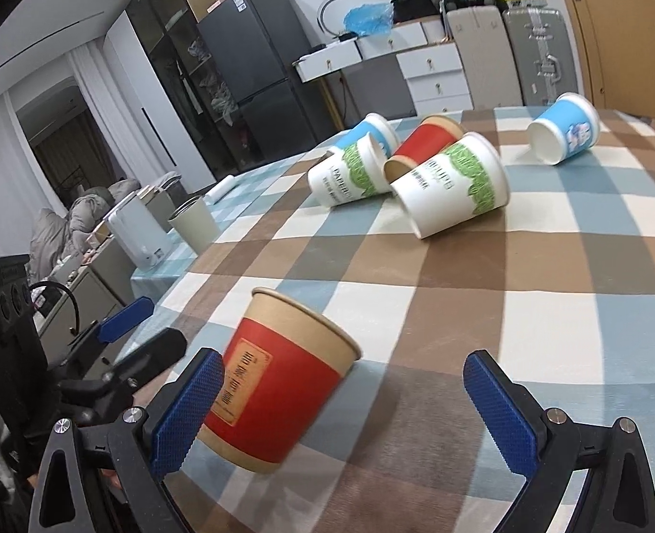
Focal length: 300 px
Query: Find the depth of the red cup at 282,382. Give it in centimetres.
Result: about 12.9 centimetres
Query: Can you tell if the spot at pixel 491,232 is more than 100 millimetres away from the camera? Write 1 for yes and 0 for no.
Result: 1
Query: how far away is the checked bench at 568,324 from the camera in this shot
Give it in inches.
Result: about 5.2 inches
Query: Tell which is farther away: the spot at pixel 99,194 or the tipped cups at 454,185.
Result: the spot at pixel 99,194
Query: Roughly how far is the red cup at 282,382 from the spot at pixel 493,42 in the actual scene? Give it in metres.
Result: about 1.781 metres
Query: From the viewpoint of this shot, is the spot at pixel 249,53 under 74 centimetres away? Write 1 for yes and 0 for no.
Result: 0
